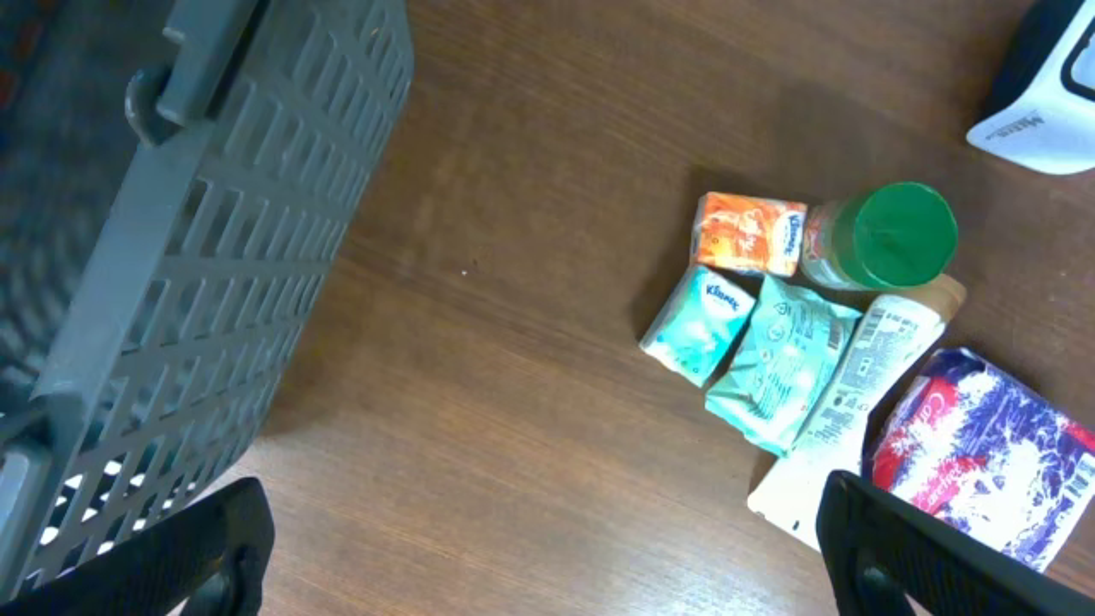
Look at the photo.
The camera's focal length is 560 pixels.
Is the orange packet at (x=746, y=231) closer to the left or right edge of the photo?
Right

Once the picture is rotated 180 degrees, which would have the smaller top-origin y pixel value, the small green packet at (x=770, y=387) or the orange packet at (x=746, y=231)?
The small green packet

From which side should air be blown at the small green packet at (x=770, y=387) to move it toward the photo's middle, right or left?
Right

